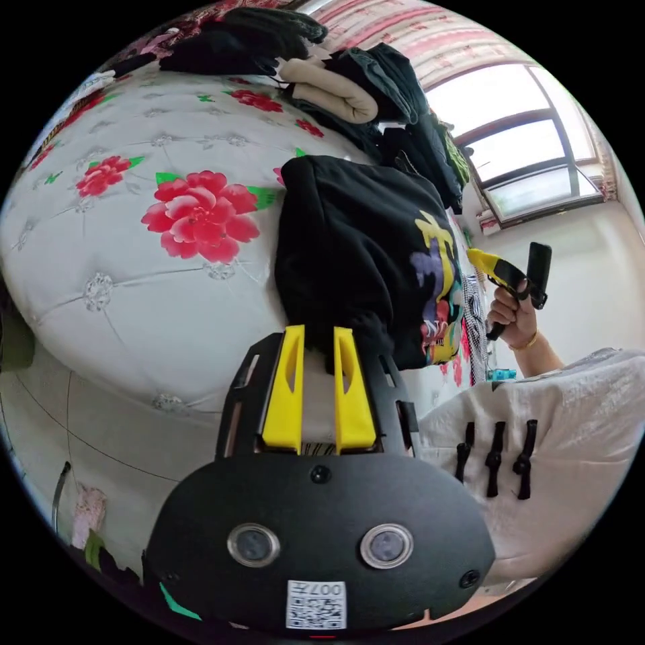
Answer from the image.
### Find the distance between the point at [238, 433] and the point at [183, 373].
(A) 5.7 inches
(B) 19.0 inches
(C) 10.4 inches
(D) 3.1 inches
(A)

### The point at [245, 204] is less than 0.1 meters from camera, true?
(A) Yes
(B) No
(B)

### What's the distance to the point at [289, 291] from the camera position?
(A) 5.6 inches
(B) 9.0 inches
(B)

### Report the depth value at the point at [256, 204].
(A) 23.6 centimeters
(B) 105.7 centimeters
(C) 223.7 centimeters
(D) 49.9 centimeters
(A)

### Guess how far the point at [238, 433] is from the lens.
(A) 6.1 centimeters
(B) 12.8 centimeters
(A)

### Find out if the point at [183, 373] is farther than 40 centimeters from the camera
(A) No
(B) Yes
(A)

